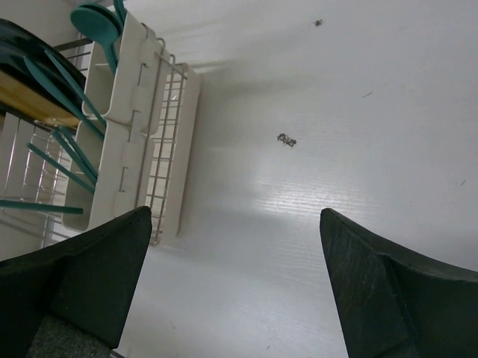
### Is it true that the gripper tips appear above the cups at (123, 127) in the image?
No.

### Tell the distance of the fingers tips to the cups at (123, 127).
Around 249 millimeters.

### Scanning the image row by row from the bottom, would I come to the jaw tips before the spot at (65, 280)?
No.

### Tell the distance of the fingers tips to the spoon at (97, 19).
Around 250 millimeters.

